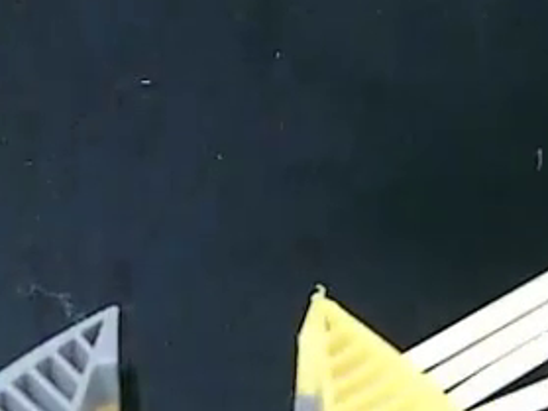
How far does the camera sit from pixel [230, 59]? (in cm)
Looks like 20.9cm.
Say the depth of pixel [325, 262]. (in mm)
It's roughly 215mm from the lens.
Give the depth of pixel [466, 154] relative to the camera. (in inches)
Around 8.5in.
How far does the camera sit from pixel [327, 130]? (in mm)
Looks like 212mm.
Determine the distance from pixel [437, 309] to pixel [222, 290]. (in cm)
Looks like 5.1cm.
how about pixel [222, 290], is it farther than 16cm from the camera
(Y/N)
Y
